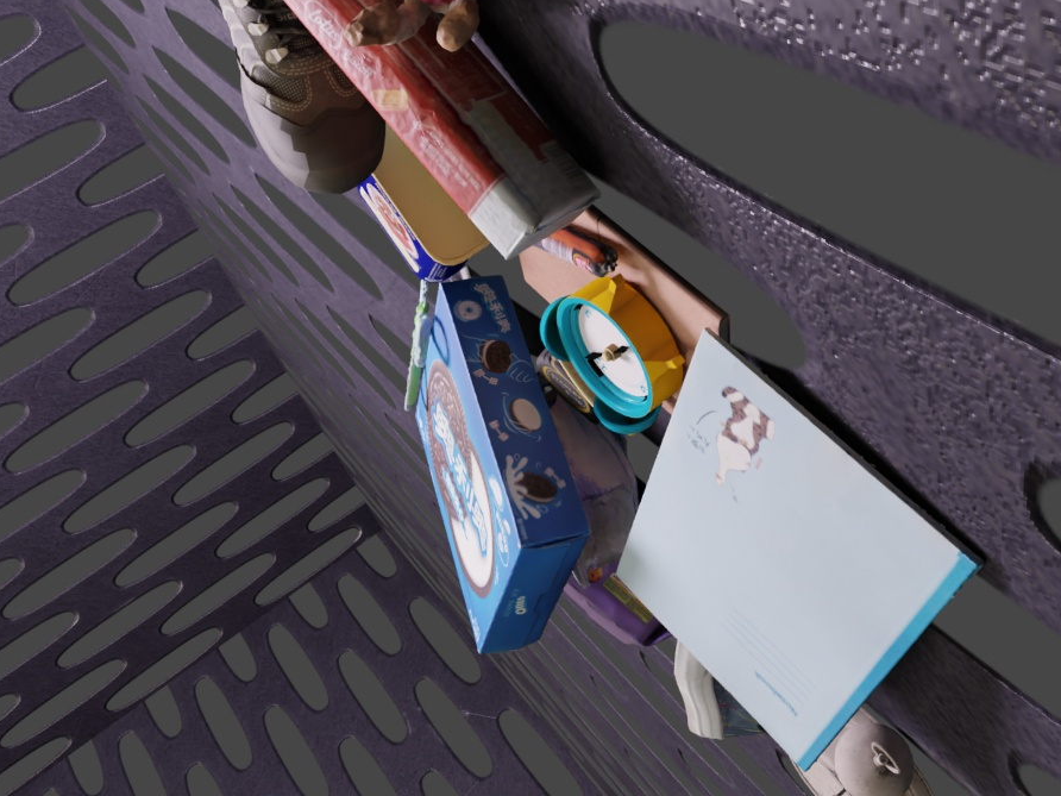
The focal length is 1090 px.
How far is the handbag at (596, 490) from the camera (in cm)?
89.0
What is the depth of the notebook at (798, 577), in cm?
63.1
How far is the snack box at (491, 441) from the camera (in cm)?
86.5
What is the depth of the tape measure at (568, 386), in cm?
78.7
